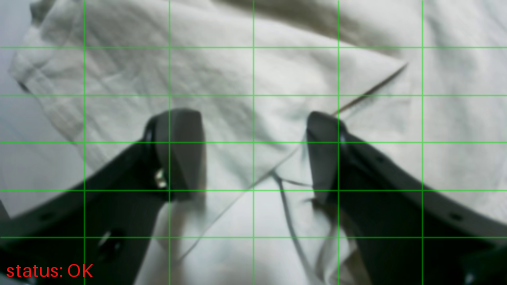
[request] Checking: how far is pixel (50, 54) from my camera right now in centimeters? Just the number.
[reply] 12.8
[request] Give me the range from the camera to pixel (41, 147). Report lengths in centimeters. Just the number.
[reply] 15.6
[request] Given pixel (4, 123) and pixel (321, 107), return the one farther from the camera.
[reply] pixel (4, 123)
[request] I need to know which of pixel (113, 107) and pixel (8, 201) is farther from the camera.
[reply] pixel (8, 201)
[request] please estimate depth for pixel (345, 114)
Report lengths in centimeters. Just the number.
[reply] 11.4
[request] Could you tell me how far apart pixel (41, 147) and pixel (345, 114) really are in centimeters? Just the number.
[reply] 20.9
